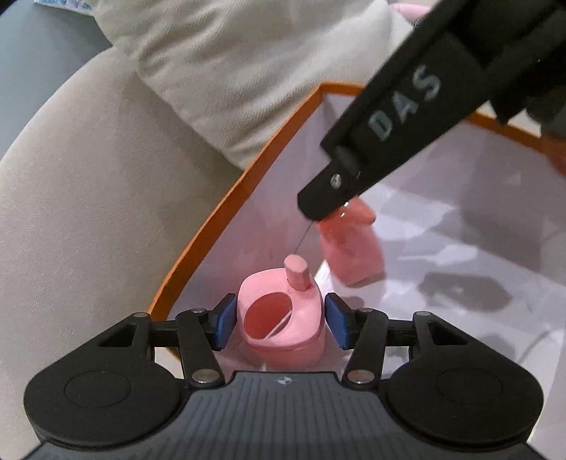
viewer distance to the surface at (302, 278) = 5.3 inches
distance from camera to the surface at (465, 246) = 7.4 inches
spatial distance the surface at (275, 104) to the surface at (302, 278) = 6.8 inches
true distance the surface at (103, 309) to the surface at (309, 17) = 15.3 inches
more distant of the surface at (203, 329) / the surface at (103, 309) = the surface at (103, 309)
